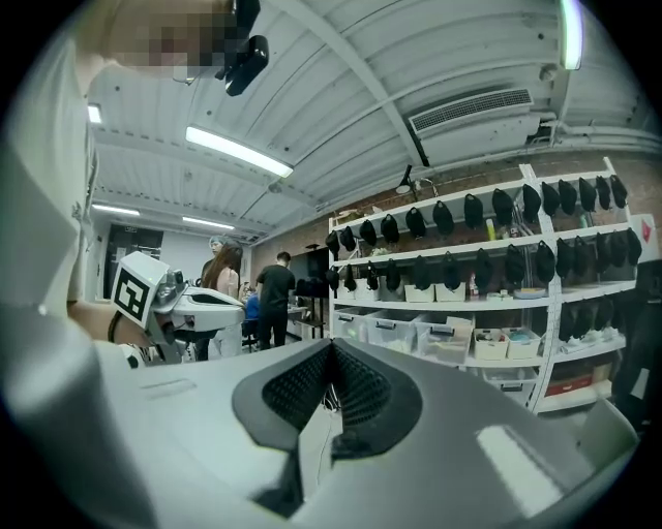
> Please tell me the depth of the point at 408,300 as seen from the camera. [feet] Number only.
4
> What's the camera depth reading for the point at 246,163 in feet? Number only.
6
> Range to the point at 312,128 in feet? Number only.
5
